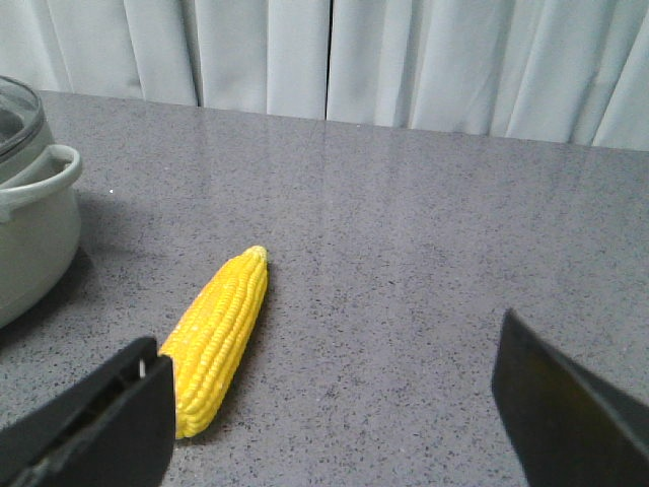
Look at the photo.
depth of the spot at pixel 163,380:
11.1 cm.
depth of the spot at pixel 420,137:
72.2 cm.
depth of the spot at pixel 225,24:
70.4 cm.
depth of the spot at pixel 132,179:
58.7 cm.
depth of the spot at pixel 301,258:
48.0 cm.
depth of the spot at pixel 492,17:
64.3 cm.
